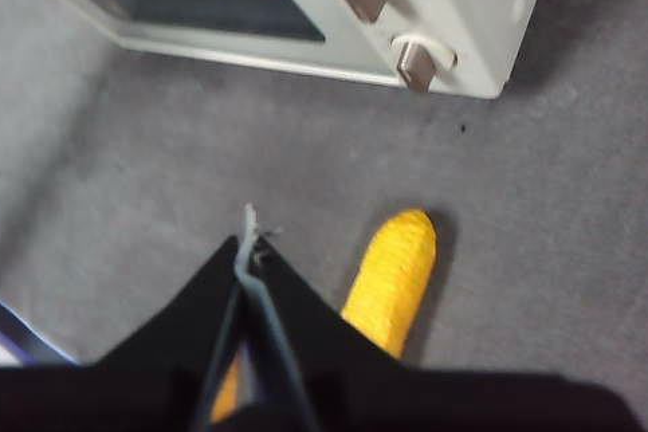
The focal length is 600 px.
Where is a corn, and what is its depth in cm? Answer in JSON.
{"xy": [391, 282], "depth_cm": 33.7}
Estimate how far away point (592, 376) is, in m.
0.300
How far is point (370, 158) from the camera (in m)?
0.415
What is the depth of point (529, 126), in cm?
36.8
